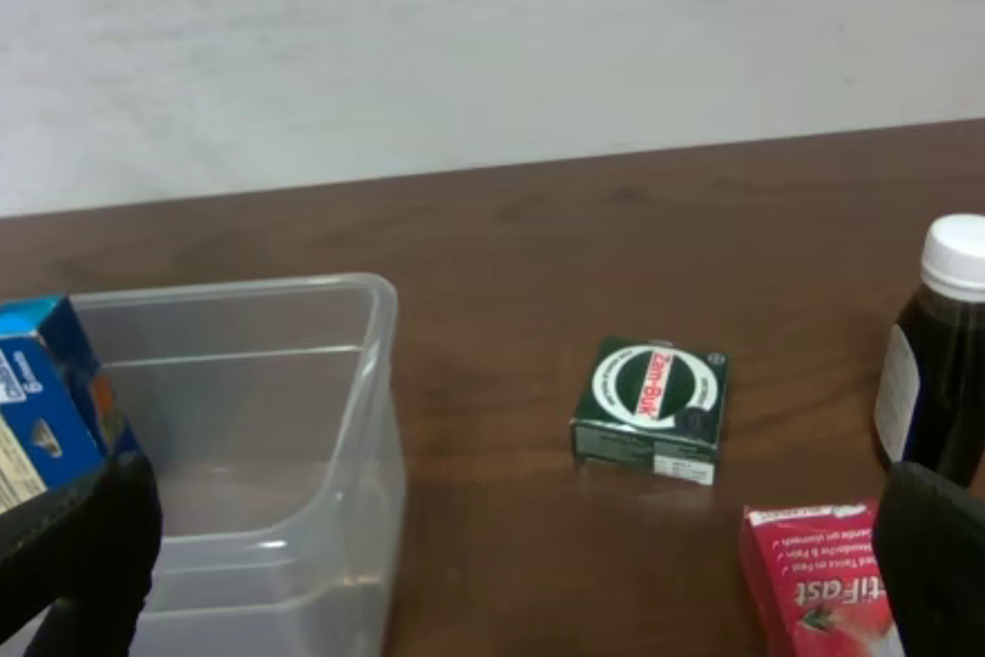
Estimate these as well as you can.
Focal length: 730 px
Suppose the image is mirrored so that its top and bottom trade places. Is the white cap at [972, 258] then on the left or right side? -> right
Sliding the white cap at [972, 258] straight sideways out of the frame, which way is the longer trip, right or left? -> left
